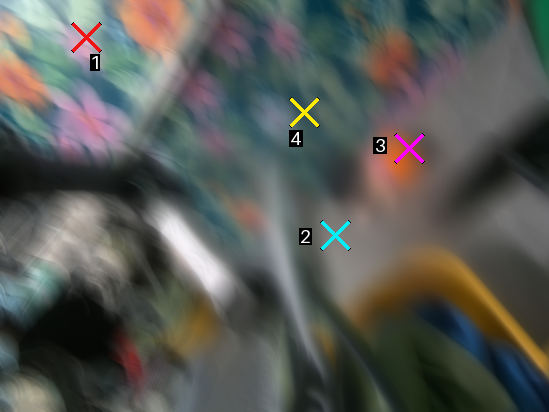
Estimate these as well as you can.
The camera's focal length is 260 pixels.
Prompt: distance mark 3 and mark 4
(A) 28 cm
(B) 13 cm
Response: A

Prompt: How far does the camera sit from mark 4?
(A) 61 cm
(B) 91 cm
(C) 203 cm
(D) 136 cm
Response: A

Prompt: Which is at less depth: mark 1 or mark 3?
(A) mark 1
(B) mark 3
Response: B

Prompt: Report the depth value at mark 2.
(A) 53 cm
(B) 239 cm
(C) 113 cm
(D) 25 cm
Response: A

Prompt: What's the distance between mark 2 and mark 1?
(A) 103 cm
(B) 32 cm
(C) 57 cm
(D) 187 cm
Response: C

